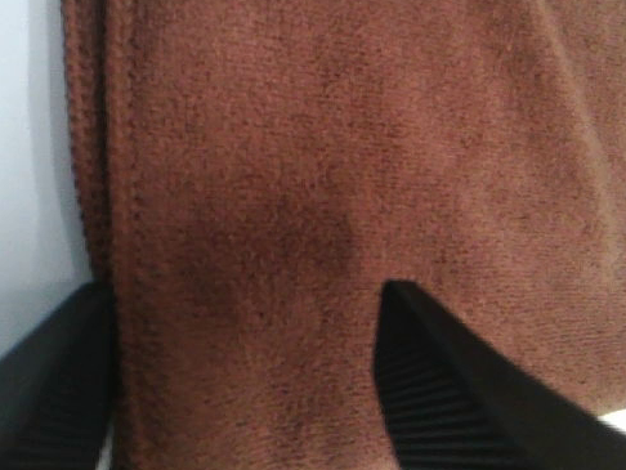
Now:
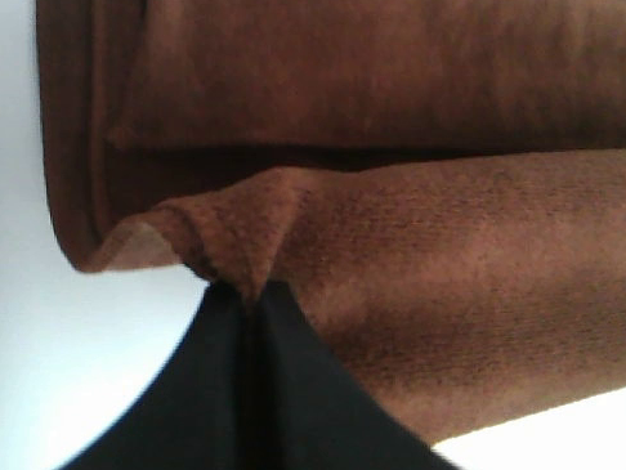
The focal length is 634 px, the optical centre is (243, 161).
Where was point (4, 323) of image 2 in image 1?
out of view
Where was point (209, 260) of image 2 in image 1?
moved
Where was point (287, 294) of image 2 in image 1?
on the gripper
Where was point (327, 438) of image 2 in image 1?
on the gripper
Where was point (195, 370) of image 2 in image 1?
on the gripper
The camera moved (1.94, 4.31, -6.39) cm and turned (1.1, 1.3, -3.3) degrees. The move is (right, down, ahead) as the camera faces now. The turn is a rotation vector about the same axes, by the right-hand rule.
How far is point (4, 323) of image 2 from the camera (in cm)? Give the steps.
In image 1: out of view, so can't triangulate
Depth ~ 18.3 cm
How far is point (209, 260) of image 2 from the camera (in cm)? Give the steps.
In image 1: it moved, so can't triangulate
Depth ~ 11.8 cm
